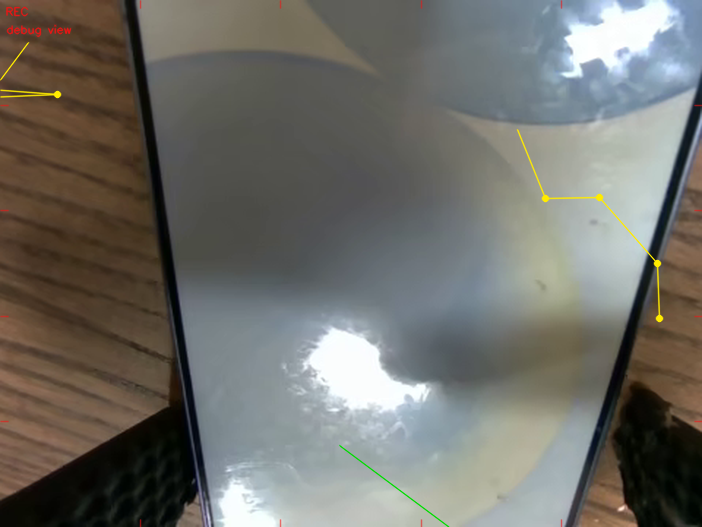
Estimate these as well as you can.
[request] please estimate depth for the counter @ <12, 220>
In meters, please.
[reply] 0.084 m.
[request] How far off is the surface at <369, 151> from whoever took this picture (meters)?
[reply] 0.071 m.
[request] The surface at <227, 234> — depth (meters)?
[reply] 0.078 m.
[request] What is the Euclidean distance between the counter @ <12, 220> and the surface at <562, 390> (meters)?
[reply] 0.101 m.
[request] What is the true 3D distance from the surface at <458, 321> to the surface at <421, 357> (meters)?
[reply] 0.010 m.
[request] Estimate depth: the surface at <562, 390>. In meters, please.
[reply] 0.085 m.
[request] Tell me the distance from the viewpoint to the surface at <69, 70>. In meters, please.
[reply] 0.073 m.
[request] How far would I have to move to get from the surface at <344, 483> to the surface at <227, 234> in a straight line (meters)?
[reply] 0.056 m.
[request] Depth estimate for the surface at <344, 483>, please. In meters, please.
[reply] 0.097 m.
